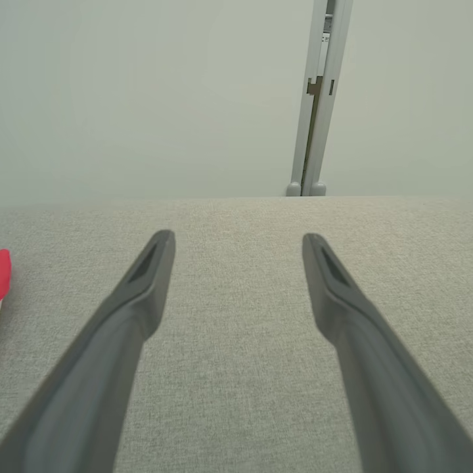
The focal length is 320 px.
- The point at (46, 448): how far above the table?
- About 14.6 cm
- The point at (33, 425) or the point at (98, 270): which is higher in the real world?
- The point at (33, 425)
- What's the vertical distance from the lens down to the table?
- About 20.4 cm
